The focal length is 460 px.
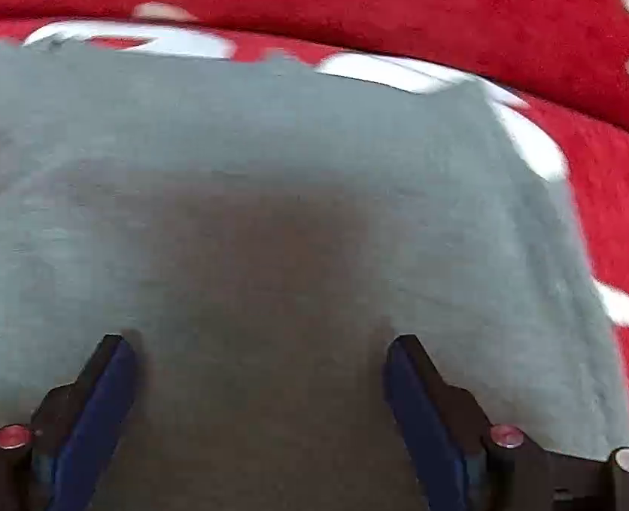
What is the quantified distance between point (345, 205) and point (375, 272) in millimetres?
30

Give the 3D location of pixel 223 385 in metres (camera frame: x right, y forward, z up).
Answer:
(-0.024, 0.121, -0.035)

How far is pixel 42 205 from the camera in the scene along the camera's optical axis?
0.487 feet

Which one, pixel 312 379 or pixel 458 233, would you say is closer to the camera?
pixel 312 379

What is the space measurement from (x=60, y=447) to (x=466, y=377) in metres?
0.11

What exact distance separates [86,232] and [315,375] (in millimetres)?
88

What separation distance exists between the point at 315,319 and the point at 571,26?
8.28 inches

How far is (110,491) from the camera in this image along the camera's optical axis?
0.10 m

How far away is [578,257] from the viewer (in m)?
0.16

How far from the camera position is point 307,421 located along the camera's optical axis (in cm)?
11.8

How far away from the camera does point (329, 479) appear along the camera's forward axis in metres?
0.11

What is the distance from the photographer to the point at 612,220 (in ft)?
0.70

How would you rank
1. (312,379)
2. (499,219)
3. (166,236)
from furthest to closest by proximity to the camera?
1. (499,219)
2. (166,236)
3. (312,379)

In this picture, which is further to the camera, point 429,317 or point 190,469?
point 429,317

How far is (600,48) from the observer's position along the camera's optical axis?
20.8cm

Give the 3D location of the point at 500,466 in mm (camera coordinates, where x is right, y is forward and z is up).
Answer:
(34, 73, -38)

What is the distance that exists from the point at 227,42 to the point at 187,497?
0.24 m

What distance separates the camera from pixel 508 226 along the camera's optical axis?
16.8cm

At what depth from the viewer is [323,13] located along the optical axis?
9.18 inches

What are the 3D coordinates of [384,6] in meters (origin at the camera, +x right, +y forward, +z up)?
(0.041, 0.221, 0.132)

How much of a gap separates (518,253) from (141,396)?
0.14 meters

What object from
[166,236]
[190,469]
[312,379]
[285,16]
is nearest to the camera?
[190,469]

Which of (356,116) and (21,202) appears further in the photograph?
(356,116)
